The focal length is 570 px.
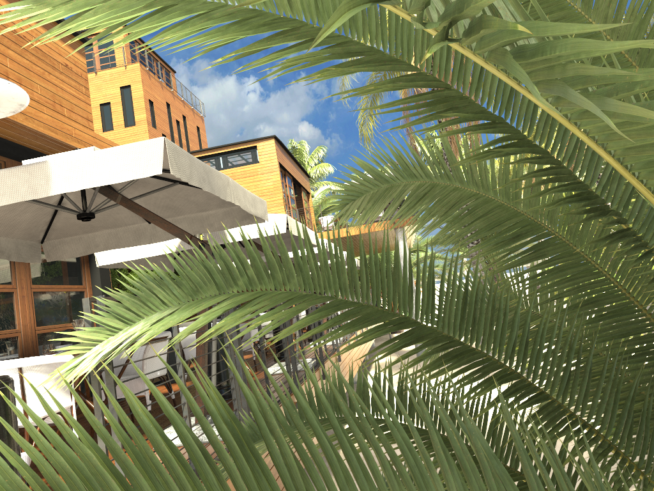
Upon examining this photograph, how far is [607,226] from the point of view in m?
1.98

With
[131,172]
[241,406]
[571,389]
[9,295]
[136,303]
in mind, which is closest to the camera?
[571,389]

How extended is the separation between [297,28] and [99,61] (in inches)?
1309

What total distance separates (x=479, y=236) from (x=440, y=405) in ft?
4.05

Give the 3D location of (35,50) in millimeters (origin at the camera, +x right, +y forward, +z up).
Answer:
(-3404, 6612, 2152)

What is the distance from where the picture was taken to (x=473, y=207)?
7.83ft

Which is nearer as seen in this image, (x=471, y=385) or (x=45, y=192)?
(x=471, y=385)

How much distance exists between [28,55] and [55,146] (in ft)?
3.79

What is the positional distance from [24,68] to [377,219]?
1695cm

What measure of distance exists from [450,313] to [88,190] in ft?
13.5

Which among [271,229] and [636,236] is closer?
[636,236]

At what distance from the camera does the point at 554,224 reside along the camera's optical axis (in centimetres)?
211

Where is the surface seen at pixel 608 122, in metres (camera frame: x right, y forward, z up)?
(0.18, 0.36, 0.07)

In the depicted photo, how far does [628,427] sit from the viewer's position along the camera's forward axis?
1547mm

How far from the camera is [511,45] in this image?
0.64 metres

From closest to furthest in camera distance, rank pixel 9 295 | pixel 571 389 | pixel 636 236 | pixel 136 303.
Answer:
pixel 636 236 → pixel 571 389 → pixel 136 303 → pixel 9 295

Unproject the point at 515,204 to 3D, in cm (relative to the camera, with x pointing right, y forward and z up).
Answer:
(75, 227, 12)

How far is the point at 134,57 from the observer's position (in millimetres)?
33681

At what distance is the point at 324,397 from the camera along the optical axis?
1.03 meters

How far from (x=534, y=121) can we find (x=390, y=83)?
1.30 ft

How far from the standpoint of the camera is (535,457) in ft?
3.66

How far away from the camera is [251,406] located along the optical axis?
0.96 m

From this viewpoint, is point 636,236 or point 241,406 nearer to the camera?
point 636,236
